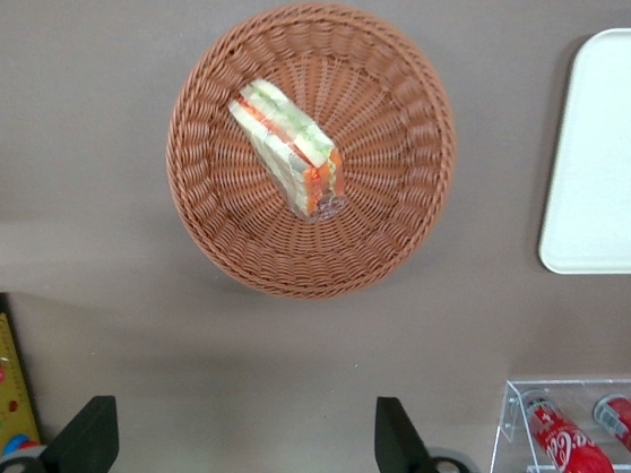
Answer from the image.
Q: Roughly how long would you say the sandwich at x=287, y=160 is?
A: 6.3 inches
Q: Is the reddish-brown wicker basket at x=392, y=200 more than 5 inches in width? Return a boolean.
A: True
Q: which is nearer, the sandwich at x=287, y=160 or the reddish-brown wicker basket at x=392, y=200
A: The sandwich
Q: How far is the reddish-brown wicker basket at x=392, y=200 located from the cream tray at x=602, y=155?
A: 9.4 inches
